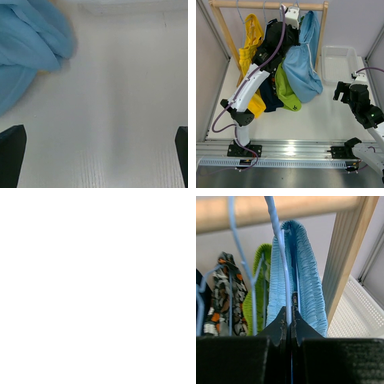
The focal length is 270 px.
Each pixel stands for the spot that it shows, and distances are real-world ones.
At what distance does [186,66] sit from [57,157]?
238 millimetres

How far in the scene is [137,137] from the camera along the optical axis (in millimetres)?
384

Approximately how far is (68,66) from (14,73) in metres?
0.090

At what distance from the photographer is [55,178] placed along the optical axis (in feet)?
1.258

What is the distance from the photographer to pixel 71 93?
0.414 m

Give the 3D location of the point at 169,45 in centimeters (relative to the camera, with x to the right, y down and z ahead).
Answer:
(11.7, -7.5, 41.5)

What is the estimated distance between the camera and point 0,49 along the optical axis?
1.132 ft

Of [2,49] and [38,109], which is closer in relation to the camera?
[2,49]

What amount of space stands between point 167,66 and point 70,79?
0.151 meters

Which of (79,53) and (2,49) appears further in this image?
(79,53)

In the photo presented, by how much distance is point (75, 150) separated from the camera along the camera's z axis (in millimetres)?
391

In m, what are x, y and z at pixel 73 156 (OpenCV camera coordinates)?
(-0.031, 0.093, 0.389)

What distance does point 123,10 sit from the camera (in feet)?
1.354

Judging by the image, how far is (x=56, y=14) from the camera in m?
0.411

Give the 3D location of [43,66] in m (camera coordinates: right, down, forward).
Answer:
(-0.070, -0.039, 0.378)

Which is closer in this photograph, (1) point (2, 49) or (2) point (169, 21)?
(1) point (2, 49)

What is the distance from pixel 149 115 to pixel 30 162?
0.192 metres

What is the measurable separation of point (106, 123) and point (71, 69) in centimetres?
10.2

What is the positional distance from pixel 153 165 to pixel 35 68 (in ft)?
0.712

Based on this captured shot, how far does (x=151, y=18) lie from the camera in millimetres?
429

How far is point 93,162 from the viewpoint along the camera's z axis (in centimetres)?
38.3
